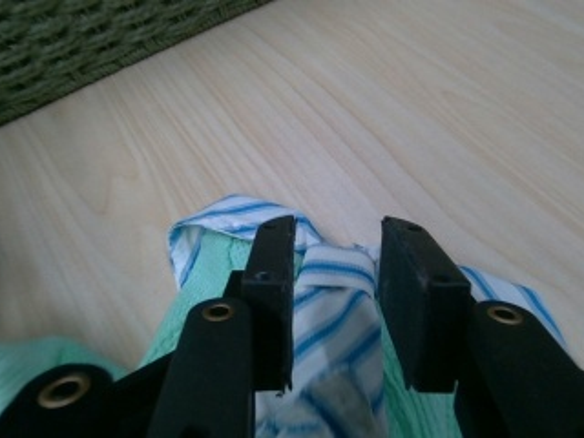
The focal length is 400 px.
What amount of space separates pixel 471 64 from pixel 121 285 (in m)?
0.219

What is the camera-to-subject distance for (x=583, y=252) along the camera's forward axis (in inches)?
6.50

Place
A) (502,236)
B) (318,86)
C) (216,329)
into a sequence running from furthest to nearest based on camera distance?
(318,86)
(502,236)
(216,329)

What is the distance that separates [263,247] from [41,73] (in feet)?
0.679

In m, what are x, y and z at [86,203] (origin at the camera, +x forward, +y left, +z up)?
(0.200, 0.103, 0.008)

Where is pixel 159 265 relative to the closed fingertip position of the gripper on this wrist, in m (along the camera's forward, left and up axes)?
(0.068, 0.070, -0.015)

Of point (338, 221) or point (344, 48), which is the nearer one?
point (338, 221)

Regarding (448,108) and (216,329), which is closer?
(216,329)

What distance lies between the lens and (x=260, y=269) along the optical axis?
79 mm

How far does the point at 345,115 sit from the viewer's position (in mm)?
213

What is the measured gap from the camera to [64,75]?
23.0 centimetres

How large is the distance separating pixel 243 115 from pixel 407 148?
90 millimetres

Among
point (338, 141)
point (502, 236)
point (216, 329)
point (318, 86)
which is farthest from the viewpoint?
point (318, 86)

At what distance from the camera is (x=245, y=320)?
0.221 ft

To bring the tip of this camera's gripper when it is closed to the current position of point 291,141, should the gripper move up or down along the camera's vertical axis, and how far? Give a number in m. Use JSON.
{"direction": "up", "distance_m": 0.047}

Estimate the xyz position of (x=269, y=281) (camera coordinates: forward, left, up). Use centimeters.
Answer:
(7.4, 0.4, -1.2)

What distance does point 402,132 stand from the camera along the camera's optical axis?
0.205 meters

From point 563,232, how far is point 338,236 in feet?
0.321

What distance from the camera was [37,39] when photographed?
8.20 inches

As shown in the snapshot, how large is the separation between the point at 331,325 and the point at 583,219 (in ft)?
0.468

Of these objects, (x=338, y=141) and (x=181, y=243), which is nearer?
(x=181, y=243)

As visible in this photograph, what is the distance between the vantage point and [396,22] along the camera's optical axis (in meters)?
0.248

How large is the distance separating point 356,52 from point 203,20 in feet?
0.328

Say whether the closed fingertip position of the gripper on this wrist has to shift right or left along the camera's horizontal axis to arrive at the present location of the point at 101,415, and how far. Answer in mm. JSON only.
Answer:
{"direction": "left", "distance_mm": 37}

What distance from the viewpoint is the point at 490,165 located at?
0.624 feet

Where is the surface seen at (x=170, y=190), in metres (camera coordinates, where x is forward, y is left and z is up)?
(0.200, 0.061, 0.014)

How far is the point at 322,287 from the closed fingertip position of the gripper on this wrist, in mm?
15
